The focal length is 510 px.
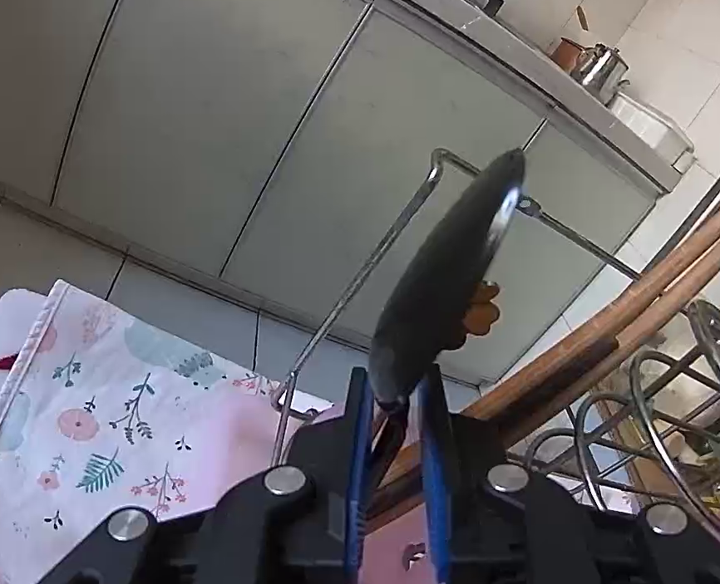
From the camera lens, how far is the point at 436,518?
0.076 m

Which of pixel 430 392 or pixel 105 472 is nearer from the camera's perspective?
pixel 430 392

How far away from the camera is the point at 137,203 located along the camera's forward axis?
3.058ft

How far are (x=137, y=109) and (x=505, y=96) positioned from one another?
2.191ft

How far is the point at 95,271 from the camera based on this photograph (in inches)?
37.77

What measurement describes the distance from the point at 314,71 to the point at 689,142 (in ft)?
2.773

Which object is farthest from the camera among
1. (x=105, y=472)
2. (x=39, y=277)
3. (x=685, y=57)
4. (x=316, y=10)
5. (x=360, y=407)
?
(x=685, y=57)

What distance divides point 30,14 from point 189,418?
0.836m

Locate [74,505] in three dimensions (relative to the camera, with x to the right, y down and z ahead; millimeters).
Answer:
(-141, 106, 208)

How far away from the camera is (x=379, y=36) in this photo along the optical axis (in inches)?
30.67

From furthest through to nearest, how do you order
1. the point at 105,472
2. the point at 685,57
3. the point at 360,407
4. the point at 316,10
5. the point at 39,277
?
the point at 685,57 > the point at 39,277 > the point at 316,10 > the point at 105,472 > the point at 360,407

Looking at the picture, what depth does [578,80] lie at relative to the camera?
1.103 metres

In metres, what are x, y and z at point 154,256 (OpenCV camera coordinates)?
(-0.432, -0.069, 1.014)

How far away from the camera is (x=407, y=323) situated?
0.089m

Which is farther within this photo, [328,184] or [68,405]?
[328,184]

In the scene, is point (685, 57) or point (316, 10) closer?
point (316, 10)

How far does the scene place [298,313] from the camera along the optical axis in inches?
45.03

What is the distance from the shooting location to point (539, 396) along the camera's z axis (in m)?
0.122

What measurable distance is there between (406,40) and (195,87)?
37.1cm

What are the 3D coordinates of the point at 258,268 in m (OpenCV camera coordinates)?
(-0.211, -0.047, 1.055)

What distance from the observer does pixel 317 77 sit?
815 millimetres

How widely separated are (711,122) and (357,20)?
83.7 centimetres

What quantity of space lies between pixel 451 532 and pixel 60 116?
996 mm
